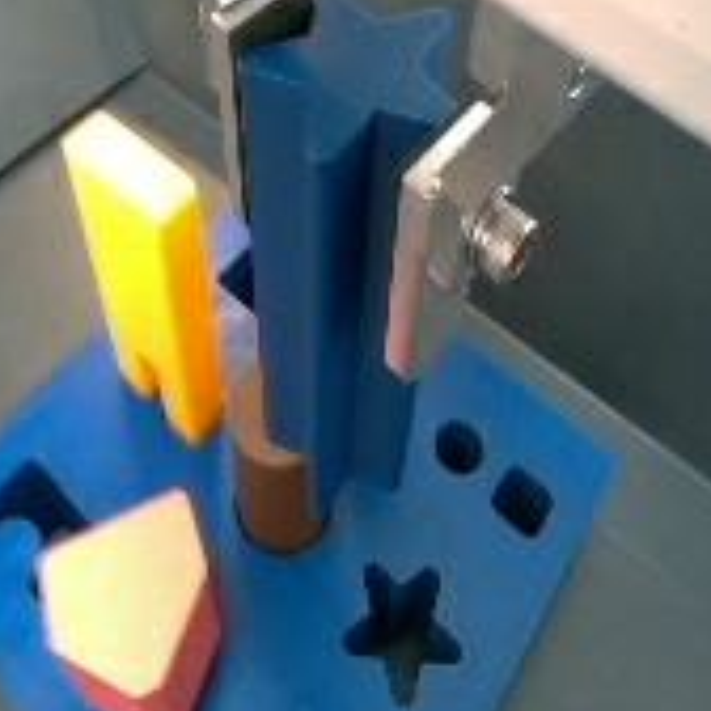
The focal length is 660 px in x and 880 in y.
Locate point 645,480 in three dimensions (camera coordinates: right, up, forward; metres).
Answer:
(0.155, -0.050, 0.362)

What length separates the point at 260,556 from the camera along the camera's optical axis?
0.900ft

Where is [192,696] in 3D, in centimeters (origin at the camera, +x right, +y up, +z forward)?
(-5.8, -9.2, 23.0)

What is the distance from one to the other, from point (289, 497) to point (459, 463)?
0.363 feet

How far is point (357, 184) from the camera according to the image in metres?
0.126

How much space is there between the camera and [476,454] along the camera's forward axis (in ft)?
1.040

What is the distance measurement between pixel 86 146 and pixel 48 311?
0.610 ft

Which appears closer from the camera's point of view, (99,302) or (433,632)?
(433,632)

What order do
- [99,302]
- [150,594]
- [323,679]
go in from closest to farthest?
[150,594] < [323,679] < [99,302]

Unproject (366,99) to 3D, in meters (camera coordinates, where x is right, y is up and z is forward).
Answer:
(0.002, 0.036, 0.124)

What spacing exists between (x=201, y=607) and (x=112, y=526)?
37 mm

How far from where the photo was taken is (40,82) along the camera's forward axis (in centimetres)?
47.5

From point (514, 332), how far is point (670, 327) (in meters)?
0.088

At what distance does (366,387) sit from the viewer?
16.6cm

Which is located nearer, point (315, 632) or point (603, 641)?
point (315, 632)

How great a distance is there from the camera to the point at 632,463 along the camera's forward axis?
1.205 feet

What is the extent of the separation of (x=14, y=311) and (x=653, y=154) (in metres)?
0.363

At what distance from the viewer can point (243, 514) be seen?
10.72 inches

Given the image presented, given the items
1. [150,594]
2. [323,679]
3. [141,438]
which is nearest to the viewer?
[150,594]

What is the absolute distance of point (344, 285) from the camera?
0.458 feet

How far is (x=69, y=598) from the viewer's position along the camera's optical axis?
0.681 feet

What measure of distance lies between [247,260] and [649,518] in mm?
237

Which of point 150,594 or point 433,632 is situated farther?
point 433,632
